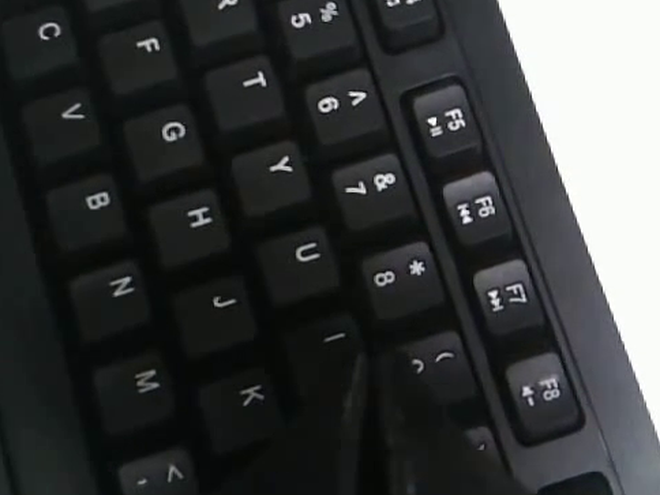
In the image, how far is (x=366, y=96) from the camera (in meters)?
0.140

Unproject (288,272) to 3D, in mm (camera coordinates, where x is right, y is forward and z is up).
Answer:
(-8, 136, -5)

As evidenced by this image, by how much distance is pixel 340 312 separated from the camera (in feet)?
0.446

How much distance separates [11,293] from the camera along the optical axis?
5.55 inches

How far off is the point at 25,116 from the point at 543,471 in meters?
0.127

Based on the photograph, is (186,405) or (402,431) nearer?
(402,431)

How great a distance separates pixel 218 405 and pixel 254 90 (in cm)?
6.5

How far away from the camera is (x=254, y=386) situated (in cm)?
13.4

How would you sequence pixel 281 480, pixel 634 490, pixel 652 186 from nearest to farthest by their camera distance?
1. pixel 281 480
2. pixel 634 490
3. pixel 652 186

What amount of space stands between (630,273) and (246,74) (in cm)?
9.7

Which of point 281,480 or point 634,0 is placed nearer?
point 281,480

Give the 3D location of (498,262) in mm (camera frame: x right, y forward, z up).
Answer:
(34, 135, -3)

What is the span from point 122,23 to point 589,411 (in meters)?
0.125

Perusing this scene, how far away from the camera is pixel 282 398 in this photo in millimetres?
134

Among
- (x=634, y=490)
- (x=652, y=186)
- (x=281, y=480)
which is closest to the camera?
(x=281, y=480)

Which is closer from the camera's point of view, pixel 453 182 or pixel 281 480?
pixel 281 480

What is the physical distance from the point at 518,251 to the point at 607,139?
0.141ft

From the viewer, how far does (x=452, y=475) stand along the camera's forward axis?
0.244 feet

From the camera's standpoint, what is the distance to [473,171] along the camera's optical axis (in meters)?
0.138

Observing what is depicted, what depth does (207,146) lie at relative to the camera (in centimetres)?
14.3

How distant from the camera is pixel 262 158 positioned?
140mm

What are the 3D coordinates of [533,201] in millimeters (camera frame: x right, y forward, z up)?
(42, 137, 10)

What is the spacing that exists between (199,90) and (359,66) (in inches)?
1.34
